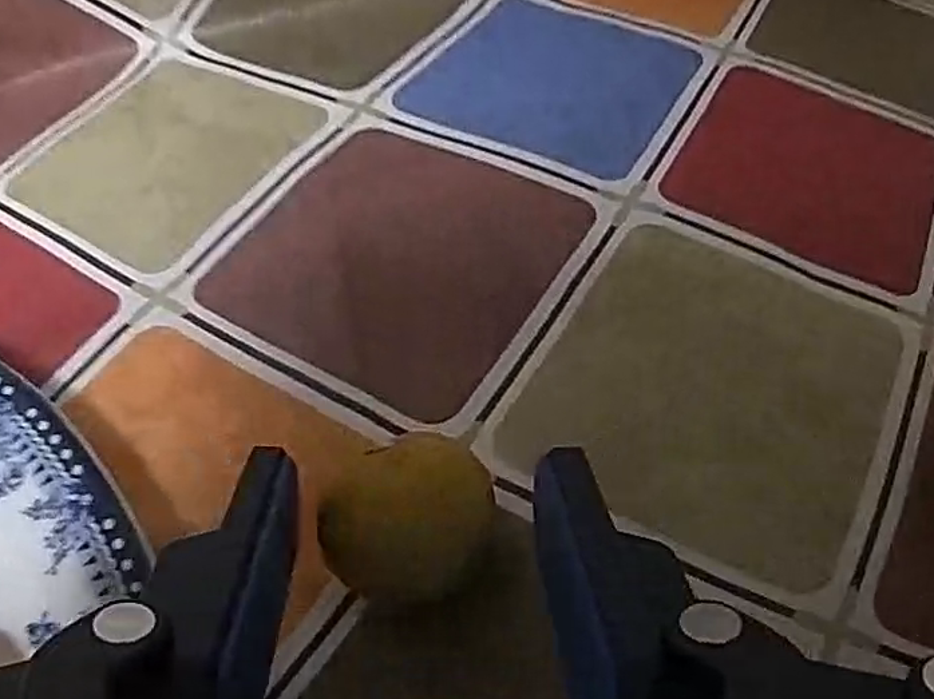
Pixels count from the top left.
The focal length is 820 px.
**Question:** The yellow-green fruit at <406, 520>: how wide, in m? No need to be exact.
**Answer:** 0.03 m

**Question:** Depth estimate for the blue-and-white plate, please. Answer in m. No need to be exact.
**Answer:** 0.13 m

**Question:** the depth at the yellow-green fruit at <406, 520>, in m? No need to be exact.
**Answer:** 0.12 m

